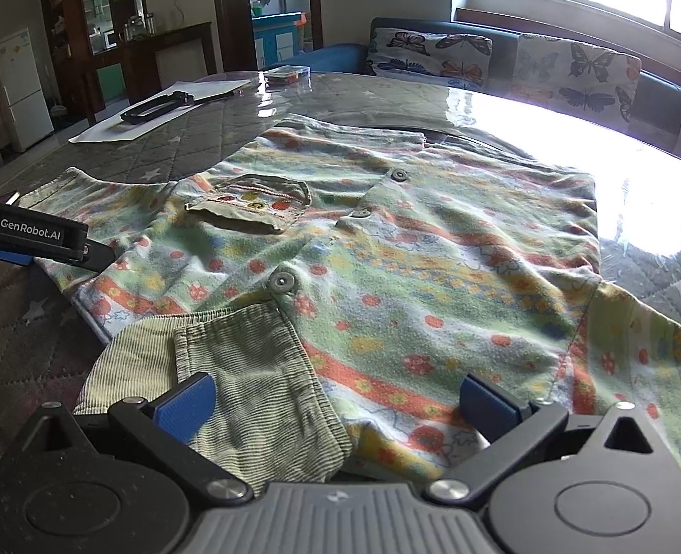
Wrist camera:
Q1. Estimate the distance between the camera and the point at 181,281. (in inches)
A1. 7.9 inches

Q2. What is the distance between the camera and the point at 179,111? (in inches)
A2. 20.7 inches

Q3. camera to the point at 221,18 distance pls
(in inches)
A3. 86.7 inches

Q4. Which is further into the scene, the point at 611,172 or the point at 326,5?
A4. the point at 326,5

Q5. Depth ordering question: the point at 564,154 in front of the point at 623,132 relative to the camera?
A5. yes

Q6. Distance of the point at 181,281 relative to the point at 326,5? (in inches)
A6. 91.4 inches

